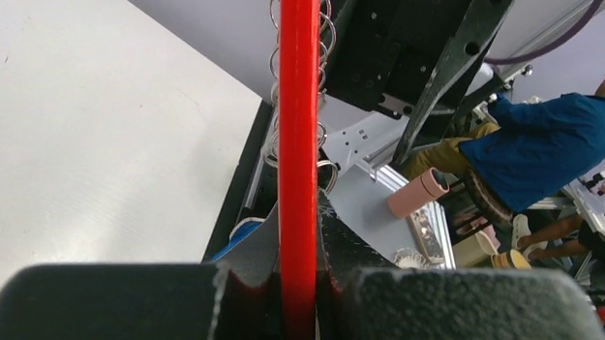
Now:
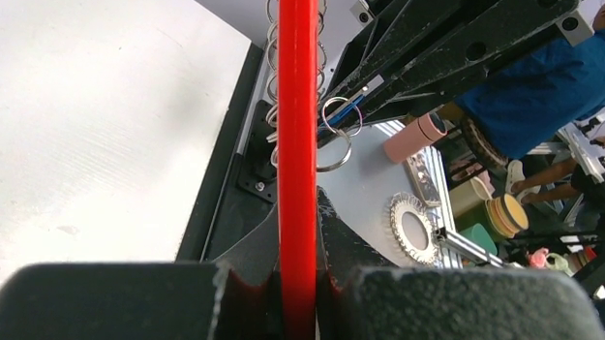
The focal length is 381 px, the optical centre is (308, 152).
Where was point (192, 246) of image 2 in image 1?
hidden
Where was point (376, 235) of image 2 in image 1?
hidden
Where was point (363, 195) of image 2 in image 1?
hidden
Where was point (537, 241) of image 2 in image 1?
hidden
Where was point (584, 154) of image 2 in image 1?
[589, 210]
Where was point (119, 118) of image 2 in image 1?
[136, 172]
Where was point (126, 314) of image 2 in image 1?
on the gripper
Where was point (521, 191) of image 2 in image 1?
[527, 246]
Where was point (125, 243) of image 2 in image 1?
hidden
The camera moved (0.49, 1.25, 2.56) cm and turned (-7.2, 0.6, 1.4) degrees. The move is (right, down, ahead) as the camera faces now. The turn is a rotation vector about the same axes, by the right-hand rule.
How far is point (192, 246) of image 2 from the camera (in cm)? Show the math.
In image 1: hidden, so can't triangulate
Depth ≈ 47.3 cm
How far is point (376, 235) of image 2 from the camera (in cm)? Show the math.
In image 1: hidden, so can't triangulate
Depth ≈ 71.5 cm
